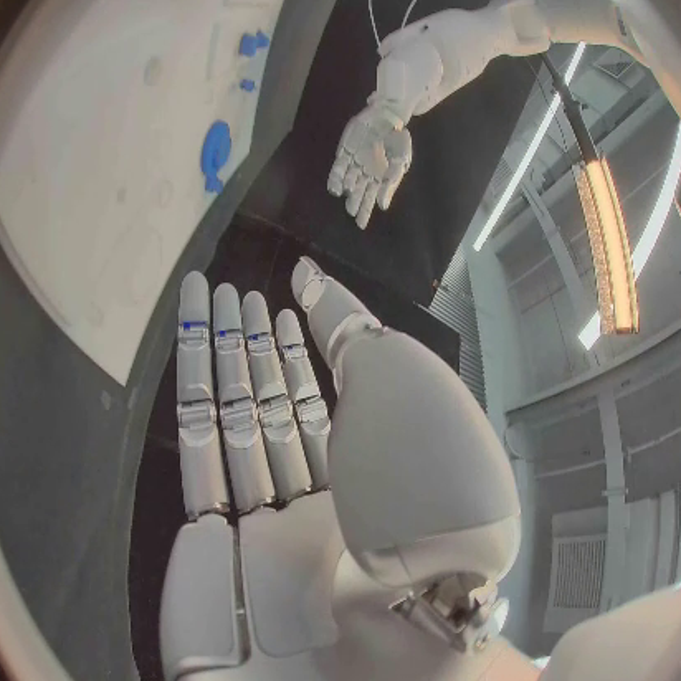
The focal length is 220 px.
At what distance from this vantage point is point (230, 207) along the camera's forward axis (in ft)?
1.342

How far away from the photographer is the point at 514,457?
1427 mm

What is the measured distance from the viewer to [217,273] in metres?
0.808

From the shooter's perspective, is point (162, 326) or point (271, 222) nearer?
point (162, 326)

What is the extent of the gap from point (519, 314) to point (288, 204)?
2.538 m

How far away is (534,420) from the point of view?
141.2 centimetres

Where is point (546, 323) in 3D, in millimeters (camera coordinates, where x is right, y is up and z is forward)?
(2097, 176, 1711)

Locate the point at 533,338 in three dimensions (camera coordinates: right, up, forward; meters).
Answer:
(2.030, 0.050, 1.847)

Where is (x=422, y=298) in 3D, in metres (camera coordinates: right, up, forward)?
(0.492, 0.207, 1.296)

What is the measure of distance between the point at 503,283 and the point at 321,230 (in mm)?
2279

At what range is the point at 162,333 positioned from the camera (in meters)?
0.276

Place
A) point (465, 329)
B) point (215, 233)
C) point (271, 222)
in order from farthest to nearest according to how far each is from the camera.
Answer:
1. point (465, 329)
2. point (271, 222)
3. point (215, 233)

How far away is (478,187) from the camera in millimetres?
839

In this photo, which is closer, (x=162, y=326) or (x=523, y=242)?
(x=162, y=326)

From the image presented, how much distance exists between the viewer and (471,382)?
1414mm

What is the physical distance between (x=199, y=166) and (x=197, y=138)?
0.036 metres

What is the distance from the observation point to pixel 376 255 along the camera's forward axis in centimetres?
112.5

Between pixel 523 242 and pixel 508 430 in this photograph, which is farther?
pixel 523 242

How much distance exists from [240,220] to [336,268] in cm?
47.8

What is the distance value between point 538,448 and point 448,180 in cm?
208.6

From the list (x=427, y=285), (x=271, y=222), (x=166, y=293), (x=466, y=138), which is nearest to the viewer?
(x=166, y=293)

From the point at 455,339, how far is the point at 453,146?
2.732ft

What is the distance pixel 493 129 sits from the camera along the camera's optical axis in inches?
25.44
